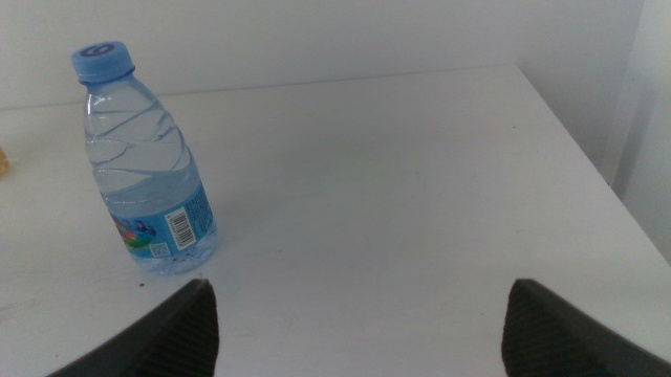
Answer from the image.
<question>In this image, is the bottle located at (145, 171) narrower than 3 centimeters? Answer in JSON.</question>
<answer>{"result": false}</answer>
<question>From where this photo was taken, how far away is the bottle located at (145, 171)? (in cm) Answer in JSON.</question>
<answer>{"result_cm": 30.5}</answer>
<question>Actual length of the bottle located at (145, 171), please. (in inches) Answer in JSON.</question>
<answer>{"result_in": 6.5}</answer>
